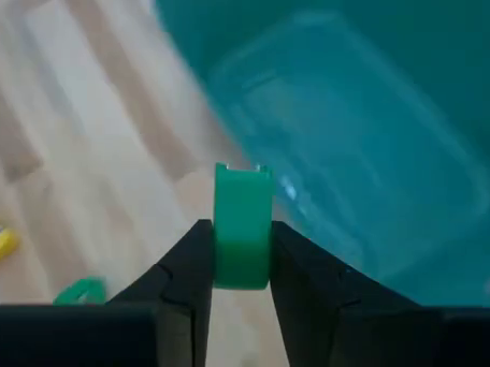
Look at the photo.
1. distance from camera to the small green staple remover at pixel (242, 228)?
A: 6 inches
B: 4 inches
C: 10 inches
D: 15 inches
B: 4 inches
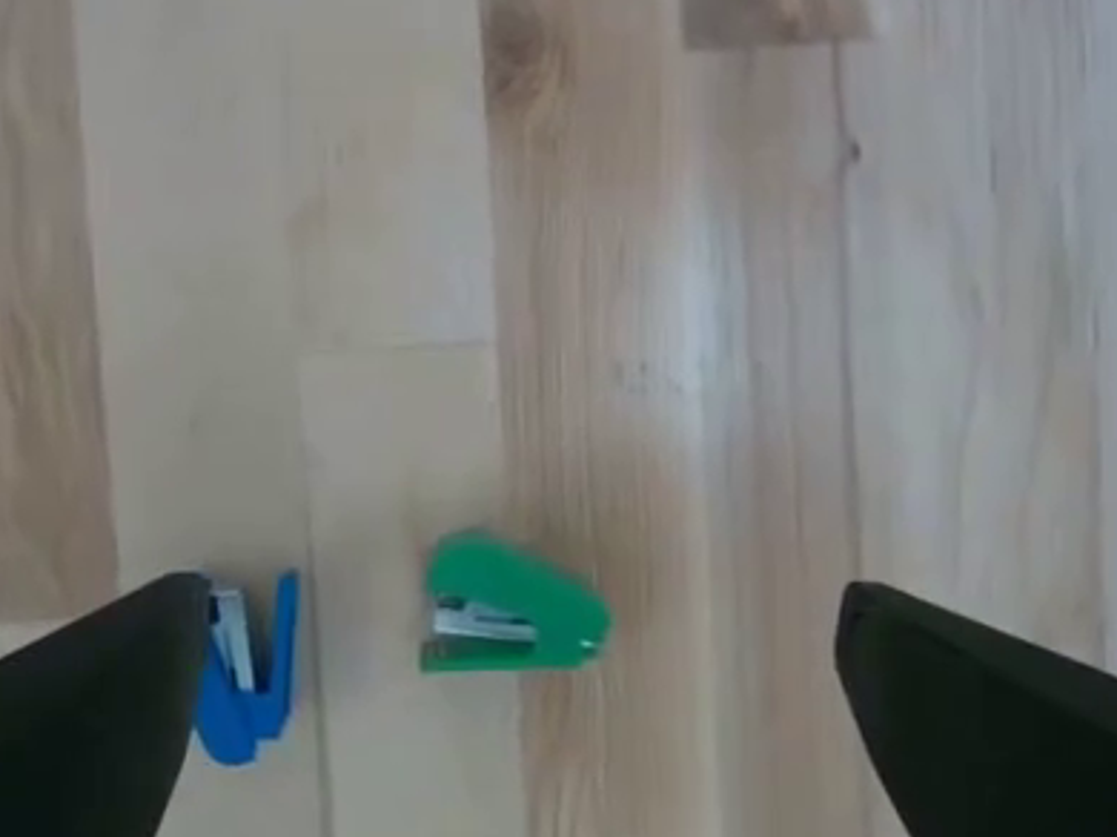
2. distance from camera to the small green stapler at pixel (508, 606)?
A: 8 inches
B: 14 inches
A: 8 inches
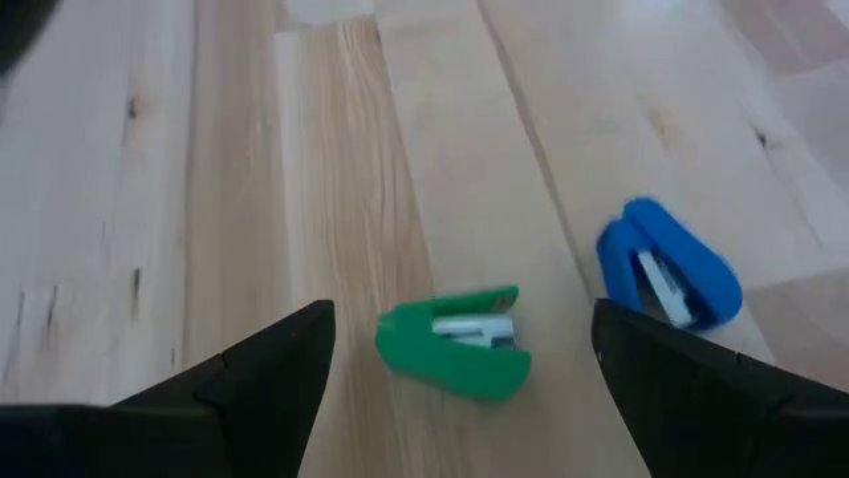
3. distance from camera to the green stapler at pixel (454, 343)?
A: 14 inches
B: 8 inches
C: 4 inches
D: 2 inches
C: 4 inches
